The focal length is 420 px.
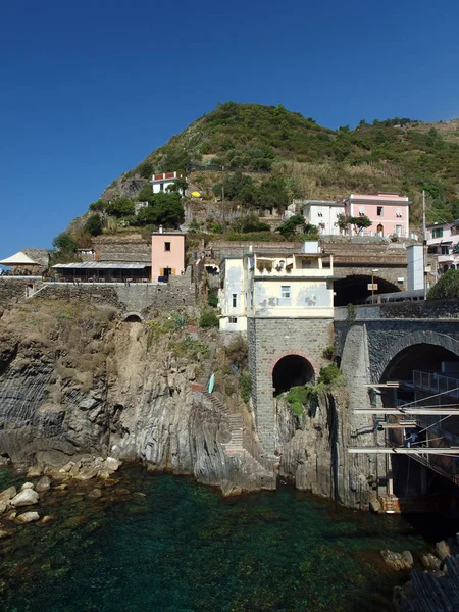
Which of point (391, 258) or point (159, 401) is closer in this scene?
point (159, 401)

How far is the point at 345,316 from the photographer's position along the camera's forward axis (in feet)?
77.0

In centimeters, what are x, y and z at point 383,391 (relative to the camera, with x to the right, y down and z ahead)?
(755, 419, 2075)

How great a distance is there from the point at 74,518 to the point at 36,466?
718 centimetres

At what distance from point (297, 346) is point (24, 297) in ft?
71.0

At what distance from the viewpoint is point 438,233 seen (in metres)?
39.7

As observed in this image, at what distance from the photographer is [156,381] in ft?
89.8

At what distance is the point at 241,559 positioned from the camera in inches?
637

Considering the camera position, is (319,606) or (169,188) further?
(169,188)

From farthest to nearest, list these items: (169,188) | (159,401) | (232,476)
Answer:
(169,188)
(159,401)
(232,476)

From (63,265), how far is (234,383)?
735 inches

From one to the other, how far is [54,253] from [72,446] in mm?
20623

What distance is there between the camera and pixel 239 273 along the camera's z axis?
30.2 meters

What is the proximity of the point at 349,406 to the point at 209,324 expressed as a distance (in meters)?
12.5

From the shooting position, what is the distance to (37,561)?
1628 cm

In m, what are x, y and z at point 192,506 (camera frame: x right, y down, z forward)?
(-1.80, 9.70, 20.44)

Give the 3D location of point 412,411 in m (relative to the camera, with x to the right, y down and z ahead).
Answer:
(5.99, 3.46, 13.82)

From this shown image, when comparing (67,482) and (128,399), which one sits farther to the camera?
(128,399)

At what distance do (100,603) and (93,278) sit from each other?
25.2m

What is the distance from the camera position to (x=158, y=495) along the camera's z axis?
2172 centimetres

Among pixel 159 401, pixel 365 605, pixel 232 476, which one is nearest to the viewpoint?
pixel 365 605

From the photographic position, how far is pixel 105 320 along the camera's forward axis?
99.9ft

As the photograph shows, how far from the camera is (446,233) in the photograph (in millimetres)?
38406
